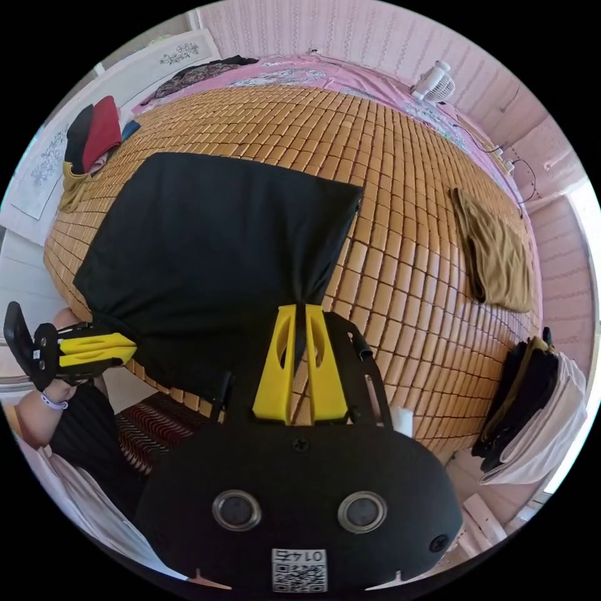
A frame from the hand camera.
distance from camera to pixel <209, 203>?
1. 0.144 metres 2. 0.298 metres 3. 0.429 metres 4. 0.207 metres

4. 0.207 metres

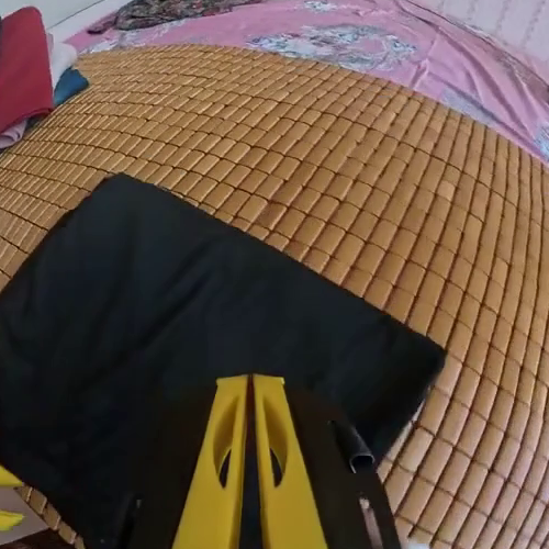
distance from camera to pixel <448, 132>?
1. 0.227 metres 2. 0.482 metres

2. 0.482 metres

